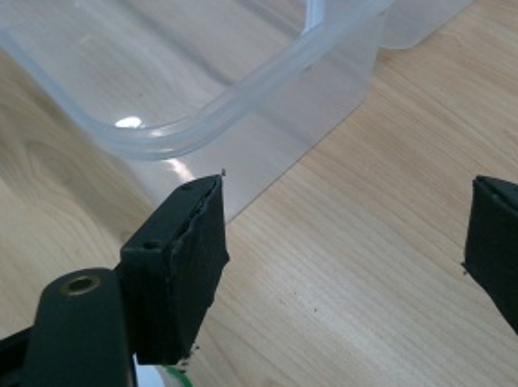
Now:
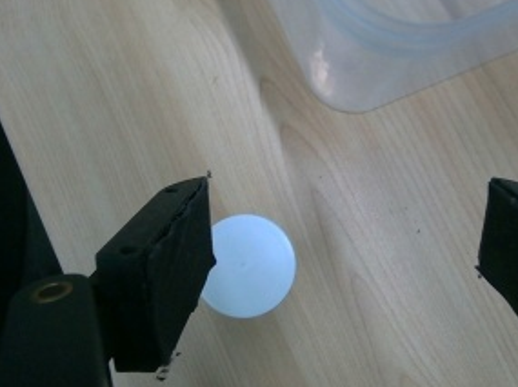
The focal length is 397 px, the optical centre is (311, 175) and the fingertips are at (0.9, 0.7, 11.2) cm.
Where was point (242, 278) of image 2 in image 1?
out of view
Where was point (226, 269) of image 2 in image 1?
out of view
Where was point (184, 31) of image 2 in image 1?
[38, 222]
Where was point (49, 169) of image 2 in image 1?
out of view
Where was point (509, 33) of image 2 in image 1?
[316, 111]
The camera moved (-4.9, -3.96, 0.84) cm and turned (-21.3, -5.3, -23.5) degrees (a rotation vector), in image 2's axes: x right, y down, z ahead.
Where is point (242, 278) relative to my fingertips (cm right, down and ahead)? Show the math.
In image 1: out of view, so can't triangulate
Depth ~ 15.4 cm
Right of the camera = (x - centre x) * depth / focal length = (242 - 311) * 15.4 / 397 = -2.7 cm
Down from the camera = (y - centre y) * depth / focal length = (278 - 175) * 15.4 / 397 = 4.0 cm
Offset = (right, down, depth) - fingertips = (-2.7, 4.0, 15.4) - (0.9, 0.7, 11.2) = (-3.6, 3.3, 4.2) cm
Would closing now pinch that exact spot? no
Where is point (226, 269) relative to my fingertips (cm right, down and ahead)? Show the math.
In image 1: out of view, so can't triangulate
Depth ~ 15.5 cm
Right of the camera = (x - centre x) * depth / focal length = (226 - 311) * 15.5 / 397 = -3.3 cm
Down from the camera = (y - centre y) * depth / focal length = (269 - 175) * 15.5 / 397 = 3.7 cm
Offset = (right, down, depth) - fingertips = (-3.3, 3.7, 15.5) - (0.9, 0.7, 11.2) = (-4.2, 3.0, 4.3) cm
Would closing now pinch that exact spot? no
